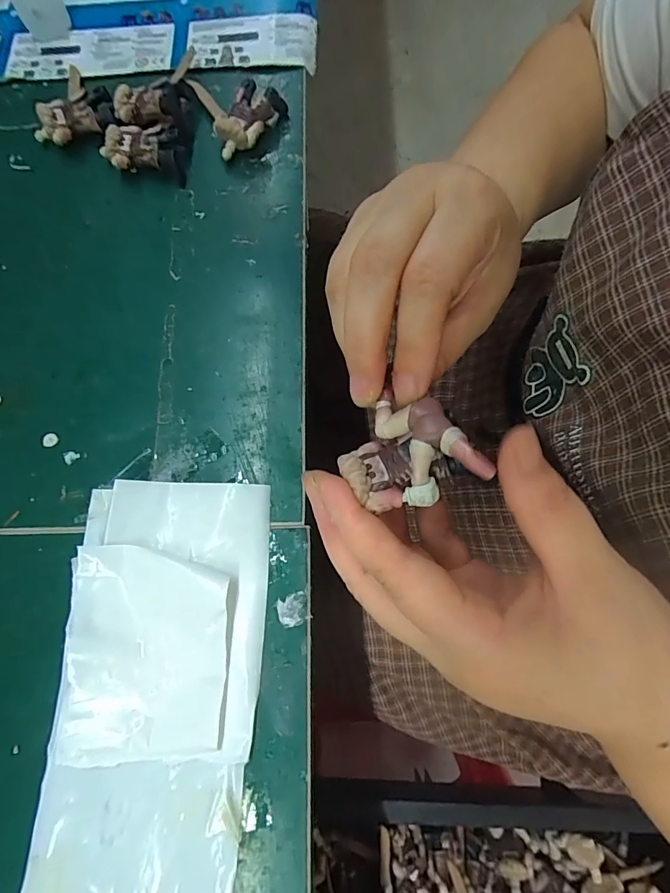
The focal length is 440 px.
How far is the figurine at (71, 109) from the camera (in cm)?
31.9
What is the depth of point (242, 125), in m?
0.312
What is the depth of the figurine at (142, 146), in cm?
31.2
